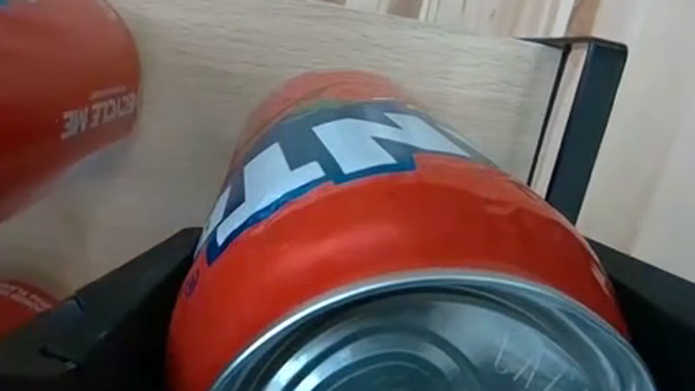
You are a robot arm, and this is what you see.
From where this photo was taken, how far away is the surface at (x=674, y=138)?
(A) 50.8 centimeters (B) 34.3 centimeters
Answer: (B)
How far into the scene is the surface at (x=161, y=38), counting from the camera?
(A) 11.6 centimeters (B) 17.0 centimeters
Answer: (B)
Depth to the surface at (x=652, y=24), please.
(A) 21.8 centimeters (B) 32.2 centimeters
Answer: (B)
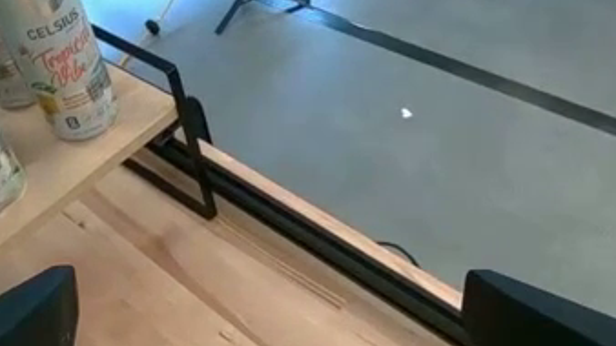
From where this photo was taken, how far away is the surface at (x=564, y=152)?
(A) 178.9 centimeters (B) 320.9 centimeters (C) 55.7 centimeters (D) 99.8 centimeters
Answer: (A)
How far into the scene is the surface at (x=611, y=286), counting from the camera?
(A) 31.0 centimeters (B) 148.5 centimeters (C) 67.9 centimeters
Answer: (B)
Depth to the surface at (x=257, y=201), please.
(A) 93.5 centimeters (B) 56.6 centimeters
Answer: (B)
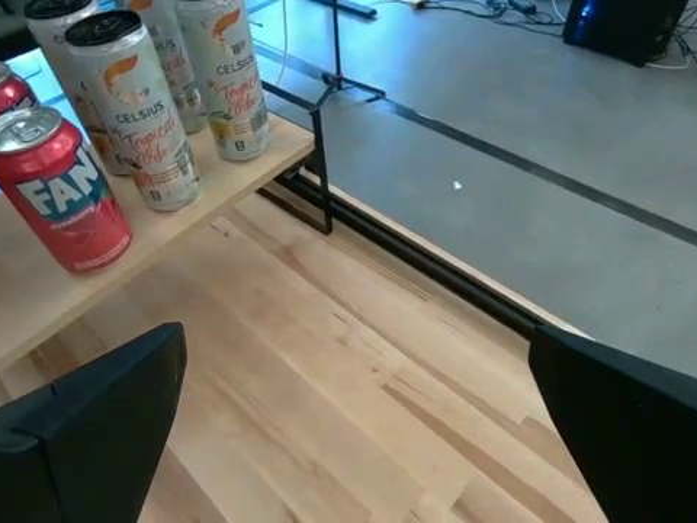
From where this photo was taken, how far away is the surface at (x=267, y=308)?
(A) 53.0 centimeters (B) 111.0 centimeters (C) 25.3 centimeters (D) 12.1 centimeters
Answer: (A)
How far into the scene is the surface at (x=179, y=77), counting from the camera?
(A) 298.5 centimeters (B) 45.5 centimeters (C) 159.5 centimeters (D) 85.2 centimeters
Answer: (B)
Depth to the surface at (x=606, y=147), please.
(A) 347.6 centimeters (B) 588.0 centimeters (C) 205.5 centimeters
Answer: (C)
